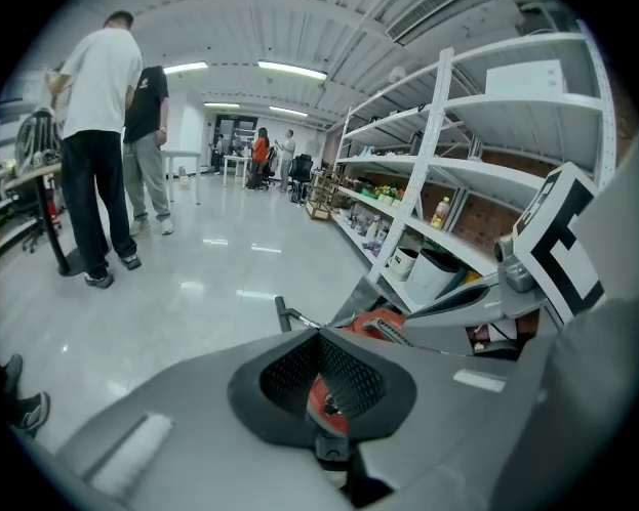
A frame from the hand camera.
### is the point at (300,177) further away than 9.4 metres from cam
No

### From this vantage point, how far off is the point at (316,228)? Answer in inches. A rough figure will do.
Looks like 81 inches.

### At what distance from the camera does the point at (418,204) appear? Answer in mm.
The camera is 955 millimetres from the point at (418,204).

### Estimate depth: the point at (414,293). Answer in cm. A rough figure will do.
The point at (414,293) sits about 83 centimetres away.

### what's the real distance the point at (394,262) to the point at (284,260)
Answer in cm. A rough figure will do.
Somewhere around 83 centimetres.

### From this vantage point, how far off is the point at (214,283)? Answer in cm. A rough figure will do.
Estimated at 83 centimetres.

